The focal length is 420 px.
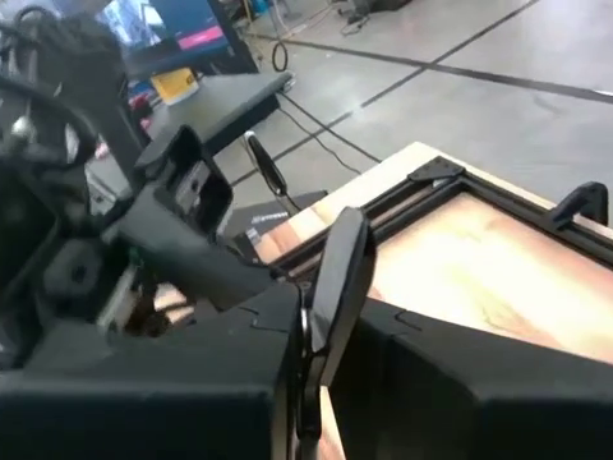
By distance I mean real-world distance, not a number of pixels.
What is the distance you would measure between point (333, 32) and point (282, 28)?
875 mm

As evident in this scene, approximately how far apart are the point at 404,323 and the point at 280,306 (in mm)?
24

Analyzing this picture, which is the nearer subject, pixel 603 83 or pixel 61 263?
pixel 61 263

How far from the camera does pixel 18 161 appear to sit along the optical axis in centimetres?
14.3

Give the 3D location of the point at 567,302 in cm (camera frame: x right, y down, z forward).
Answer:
(25.6, 7.1, 43.2)

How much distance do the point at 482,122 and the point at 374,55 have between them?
1.730 m

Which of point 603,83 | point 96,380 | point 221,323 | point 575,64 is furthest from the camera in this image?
point 575,64

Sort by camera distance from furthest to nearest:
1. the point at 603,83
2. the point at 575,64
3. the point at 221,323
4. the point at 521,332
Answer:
1. the point at 575,64
2. the point at 603,83
3. the point at 521,332
4. the point at 221,323

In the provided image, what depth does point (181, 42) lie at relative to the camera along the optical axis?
74.1 centimetres

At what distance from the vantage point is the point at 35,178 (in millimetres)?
152

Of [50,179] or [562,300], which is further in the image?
[562,300]

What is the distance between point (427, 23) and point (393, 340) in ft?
14.032

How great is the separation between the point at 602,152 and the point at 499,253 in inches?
65.74

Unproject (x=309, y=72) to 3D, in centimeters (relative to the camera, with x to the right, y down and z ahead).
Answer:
(2.2, -154.2, 407.7)

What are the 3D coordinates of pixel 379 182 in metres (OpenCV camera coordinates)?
(0.119, -0.079, 0.699)

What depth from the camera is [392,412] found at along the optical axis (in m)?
0.065

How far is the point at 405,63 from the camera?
10.921ft

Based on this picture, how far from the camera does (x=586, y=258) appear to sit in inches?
18.08

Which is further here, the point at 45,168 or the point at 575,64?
the point at 575,64

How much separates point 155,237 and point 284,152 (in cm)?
293.4

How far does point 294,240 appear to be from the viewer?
2.229 feet

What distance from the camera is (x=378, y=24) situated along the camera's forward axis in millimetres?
4325

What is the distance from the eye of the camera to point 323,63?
4112 millimetres
